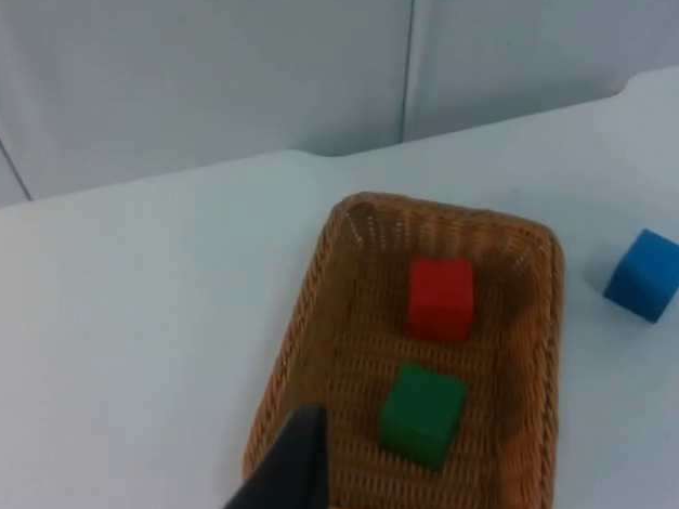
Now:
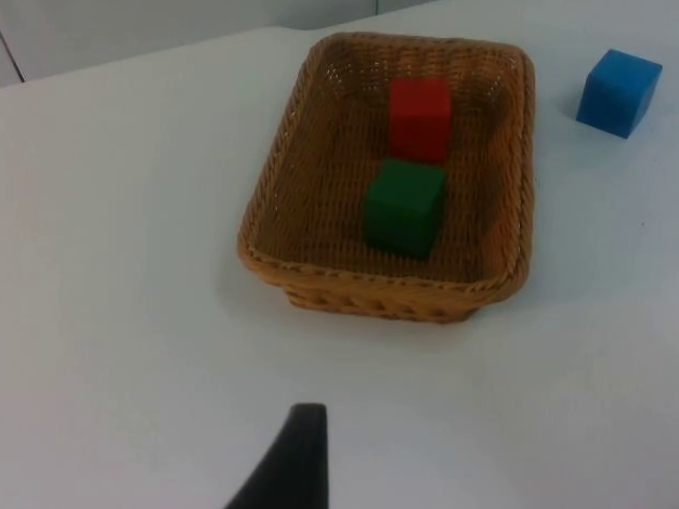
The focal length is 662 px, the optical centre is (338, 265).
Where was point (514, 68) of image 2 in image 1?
[542, 251]
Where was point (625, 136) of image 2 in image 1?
[653, 321]
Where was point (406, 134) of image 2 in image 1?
[426, 319]
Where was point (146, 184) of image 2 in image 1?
[153, 342]
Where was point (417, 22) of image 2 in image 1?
[442, 156]
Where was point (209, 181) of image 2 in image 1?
[218, 343]
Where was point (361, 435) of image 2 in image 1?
out of view
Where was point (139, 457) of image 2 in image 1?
out of view
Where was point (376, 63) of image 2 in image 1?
[398, 223]
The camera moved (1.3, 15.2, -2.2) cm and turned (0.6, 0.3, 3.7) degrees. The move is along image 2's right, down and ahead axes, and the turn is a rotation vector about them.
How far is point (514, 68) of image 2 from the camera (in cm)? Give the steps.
In image 1: (542, 251)
Lens distortion: small
Without the rotation = (542, 251) rotated by (-0.6, -0.3, -3.7) degrees = (537, 245)
Disparity in y = 245 - 68 = 177 px
Pixels from centre = 245 - 265 = -20 px
Depth = (focal length * move down - pixels from centre * move ahead) / disparity = (662 * 15.2 - (-20) * (-2.2)) / 177 = (10062.4 - 44) / 177 = 10018.4 / 177 = 56.6 cm
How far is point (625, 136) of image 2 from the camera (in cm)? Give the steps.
In image 1: (653, 321)
Lens distortion: small
Without the rotation = (653, 321) rotated by (-0.6, -0.3, -3.7) degrees = (652, 308)
Disparity in y = 308 - 136 = 172 px
Pixels from centre = 308 - 265 = 43 px
Depth = (focal length * move down - pixels from centre * move ahead) / disparity = (662 * 15.2 - 43 * (-2.2)) / 172 = (10062.4 - (-94.6)) / 172 = 10157 / 172 = 59.1 cm
